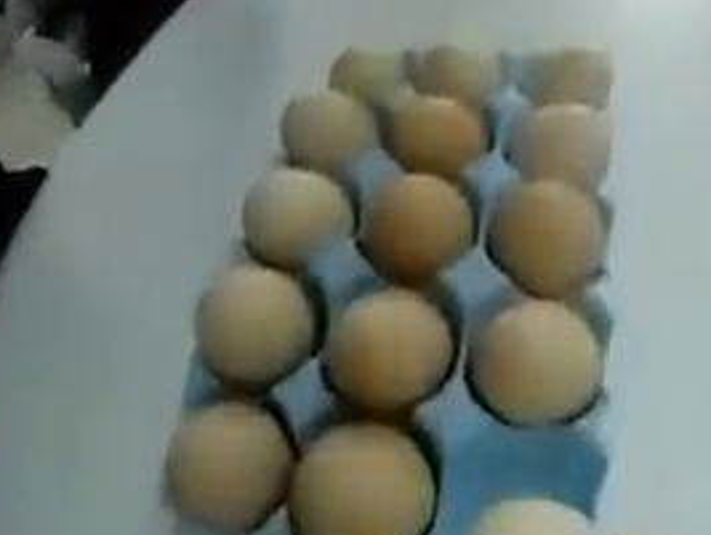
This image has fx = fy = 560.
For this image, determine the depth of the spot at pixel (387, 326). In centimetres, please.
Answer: 16.5 cm
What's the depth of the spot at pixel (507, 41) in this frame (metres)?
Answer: 0.321 m
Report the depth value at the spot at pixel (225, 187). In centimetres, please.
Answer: 29.2 cm
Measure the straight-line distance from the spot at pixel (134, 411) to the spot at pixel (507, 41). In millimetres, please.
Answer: 290 mm
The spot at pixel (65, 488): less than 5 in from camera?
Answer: no
